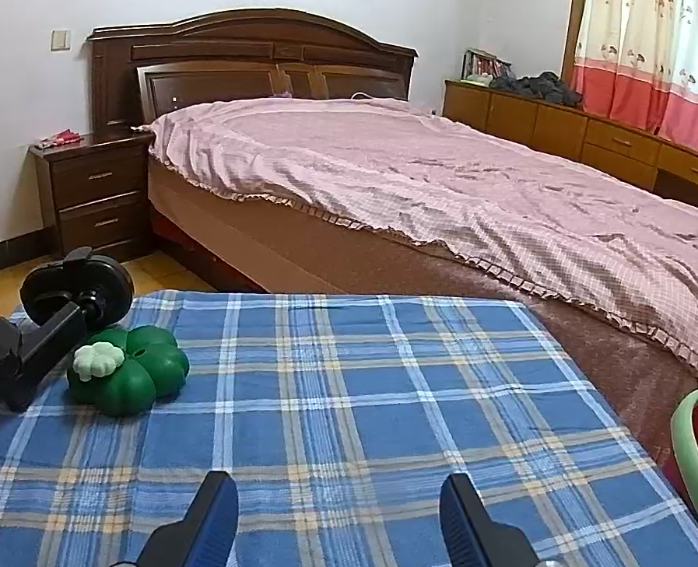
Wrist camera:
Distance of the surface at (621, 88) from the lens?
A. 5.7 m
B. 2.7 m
B. 2.7 m
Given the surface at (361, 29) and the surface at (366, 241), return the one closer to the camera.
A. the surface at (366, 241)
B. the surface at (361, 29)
A. the surface at (366, 241)
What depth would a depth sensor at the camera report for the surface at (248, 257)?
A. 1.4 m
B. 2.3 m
A. 1.4 m
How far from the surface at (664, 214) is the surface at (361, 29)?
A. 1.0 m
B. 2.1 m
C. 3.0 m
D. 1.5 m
B. 2.1 m
